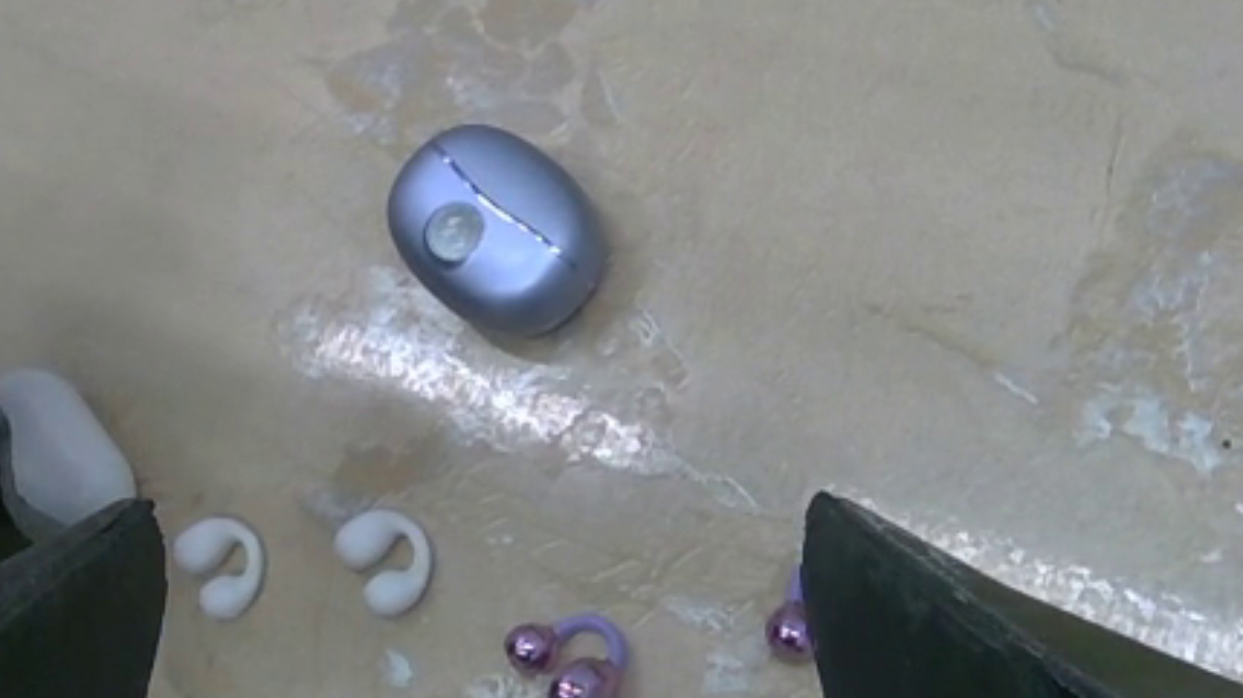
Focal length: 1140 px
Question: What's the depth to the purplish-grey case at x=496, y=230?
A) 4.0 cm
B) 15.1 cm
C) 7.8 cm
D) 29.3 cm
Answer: D)

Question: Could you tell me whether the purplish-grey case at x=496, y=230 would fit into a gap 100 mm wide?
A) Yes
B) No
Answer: A)

